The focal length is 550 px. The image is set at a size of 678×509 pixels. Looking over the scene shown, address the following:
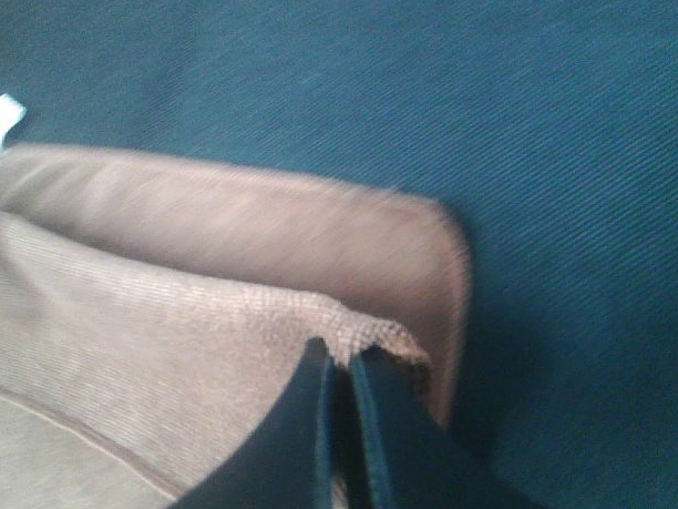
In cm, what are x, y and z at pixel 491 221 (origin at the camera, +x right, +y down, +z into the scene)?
(4.2, -0.9, 15.2)

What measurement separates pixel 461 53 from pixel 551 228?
0.06m

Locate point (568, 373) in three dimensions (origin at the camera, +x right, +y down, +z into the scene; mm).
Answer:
(56, 29, 138)

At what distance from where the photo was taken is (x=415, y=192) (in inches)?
6.35

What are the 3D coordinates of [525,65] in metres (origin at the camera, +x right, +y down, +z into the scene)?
(0.053, -0.054, 0.157)

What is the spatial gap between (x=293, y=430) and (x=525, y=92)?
0.388 feet

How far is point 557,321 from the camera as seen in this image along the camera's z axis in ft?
0.46

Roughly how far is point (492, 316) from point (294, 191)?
7.2 centimetres

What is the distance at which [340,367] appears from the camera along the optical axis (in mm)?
104

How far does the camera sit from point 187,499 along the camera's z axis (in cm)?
6.5

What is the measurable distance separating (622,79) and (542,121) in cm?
2.2

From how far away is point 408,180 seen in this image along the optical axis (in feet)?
0.54

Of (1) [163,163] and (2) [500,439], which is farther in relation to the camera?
(1) [163,163]

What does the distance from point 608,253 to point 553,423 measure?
44 mm

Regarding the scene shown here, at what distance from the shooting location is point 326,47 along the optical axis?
0.18 metres

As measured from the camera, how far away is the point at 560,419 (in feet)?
0.45

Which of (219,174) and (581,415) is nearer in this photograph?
(581,415)

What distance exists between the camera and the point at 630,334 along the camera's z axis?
0.443ft

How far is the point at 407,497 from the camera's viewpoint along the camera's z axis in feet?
0.21
